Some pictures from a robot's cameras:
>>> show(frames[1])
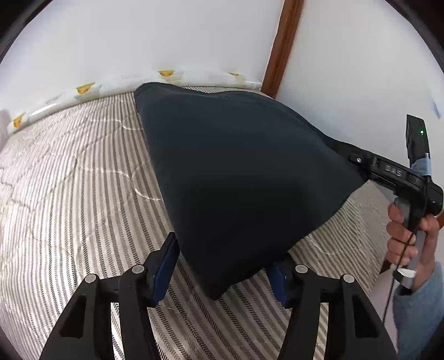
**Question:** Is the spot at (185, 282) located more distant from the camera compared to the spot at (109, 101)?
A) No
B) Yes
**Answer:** A

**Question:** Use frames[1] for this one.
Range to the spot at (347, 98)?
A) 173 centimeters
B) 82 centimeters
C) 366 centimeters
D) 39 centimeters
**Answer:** D

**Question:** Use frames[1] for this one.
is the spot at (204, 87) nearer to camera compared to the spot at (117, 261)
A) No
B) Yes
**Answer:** A

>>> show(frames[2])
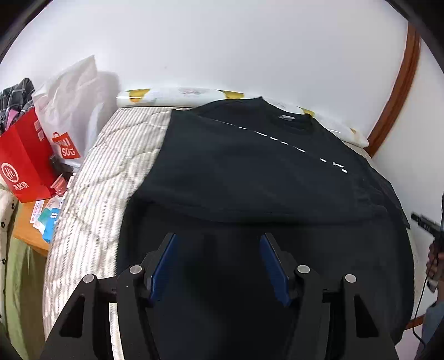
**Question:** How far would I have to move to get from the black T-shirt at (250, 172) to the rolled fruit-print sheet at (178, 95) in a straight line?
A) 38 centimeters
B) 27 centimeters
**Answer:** B

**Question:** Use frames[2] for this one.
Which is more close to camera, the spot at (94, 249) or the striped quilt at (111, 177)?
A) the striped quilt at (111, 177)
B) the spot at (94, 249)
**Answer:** B

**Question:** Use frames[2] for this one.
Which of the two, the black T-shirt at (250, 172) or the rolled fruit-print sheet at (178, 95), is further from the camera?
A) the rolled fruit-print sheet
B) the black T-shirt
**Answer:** A

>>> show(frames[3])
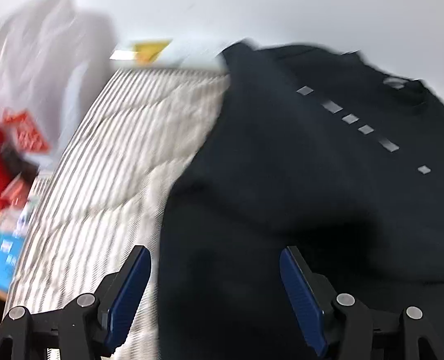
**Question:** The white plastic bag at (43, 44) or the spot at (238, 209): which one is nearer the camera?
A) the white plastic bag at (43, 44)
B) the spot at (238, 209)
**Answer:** B

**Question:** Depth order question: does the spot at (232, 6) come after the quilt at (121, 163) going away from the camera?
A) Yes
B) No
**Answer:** A

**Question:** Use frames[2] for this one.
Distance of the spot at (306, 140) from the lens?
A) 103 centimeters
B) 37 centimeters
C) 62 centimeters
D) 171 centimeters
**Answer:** B

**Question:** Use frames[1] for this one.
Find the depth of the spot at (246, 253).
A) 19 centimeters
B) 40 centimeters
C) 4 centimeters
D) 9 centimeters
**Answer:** D

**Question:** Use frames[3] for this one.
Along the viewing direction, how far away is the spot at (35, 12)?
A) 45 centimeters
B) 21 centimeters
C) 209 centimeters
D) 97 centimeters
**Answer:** B

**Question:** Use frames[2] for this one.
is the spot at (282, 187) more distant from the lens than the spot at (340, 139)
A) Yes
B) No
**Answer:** B

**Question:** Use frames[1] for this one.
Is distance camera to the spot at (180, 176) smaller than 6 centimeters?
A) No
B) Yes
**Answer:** A

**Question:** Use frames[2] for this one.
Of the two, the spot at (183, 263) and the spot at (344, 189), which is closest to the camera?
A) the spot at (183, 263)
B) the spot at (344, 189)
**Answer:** A

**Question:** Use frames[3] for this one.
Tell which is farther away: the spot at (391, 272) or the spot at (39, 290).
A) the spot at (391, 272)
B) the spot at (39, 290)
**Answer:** A

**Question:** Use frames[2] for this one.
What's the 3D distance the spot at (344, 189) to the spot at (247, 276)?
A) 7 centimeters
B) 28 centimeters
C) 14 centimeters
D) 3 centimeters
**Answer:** B

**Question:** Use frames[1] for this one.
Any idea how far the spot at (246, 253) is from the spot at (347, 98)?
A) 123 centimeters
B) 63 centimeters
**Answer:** B

